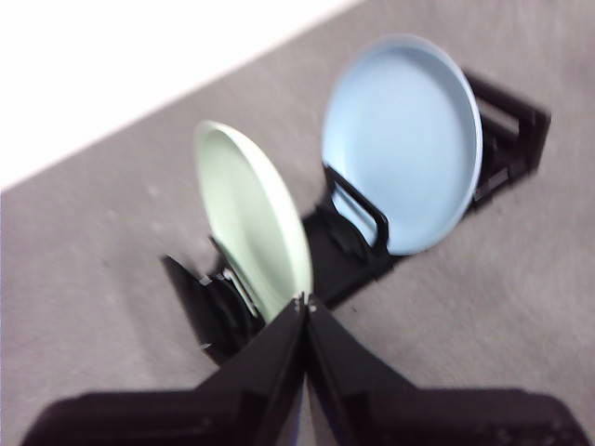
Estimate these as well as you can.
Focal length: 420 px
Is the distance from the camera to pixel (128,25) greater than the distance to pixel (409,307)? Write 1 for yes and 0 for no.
1
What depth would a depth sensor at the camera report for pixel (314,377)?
0.103 m
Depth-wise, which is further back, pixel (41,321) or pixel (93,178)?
pixel (93,178)
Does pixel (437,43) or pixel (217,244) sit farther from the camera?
pixel (437,43)
